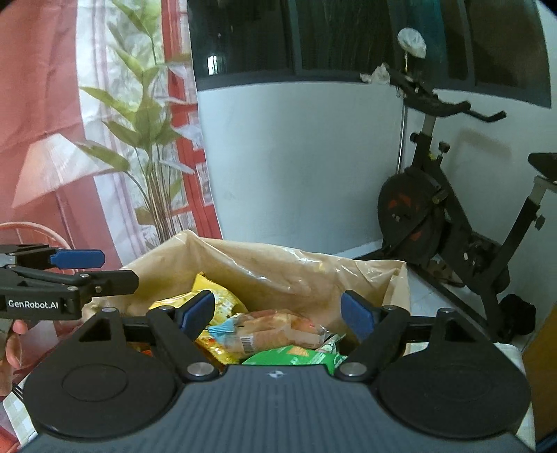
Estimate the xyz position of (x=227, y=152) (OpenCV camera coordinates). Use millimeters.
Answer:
(-213, -339, 1085)

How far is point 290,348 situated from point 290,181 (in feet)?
3.568

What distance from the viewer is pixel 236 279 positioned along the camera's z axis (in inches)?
13.21

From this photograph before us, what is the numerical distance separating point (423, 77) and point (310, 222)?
1129 mm

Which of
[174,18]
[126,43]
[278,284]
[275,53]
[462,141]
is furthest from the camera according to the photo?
[275,53]

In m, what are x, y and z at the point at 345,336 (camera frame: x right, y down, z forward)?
(0.082, 0.125, 0.284)

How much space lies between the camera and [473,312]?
3.037ft

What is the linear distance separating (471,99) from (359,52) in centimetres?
70.5

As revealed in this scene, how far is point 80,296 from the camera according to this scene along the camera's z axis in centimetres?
12.8

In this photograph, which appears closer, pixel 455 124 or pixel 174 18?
pixel 174 18

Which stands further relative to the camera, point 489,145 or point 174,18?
point 489,145

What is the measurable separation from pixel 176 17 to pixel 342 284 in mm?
846

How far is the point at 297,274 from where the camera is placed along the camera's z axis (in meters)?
0.295

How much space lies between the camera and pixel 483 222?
3.209 ft

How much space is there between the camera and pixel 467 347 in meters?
0.054

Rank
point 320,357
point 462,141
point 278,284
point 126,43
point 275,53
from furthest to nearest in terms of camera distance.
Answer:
point 275,53, point 462,141, point 126,43, point 278,284, point 320,357

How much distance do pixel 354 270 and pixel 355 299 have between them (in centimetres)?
15.4

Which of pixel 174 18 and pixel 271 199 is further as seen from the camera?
pixel 271 199

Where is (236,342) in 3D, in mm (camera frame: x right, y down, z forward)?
(-44, 123, 266)

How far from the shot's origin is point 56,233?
1.419 feet

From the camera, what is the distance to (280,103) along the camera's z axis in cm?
108.7

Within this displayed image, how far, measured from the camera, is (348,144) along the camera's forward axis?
127.9 cm

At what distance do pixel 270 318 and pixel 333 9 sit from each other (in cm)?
163.5
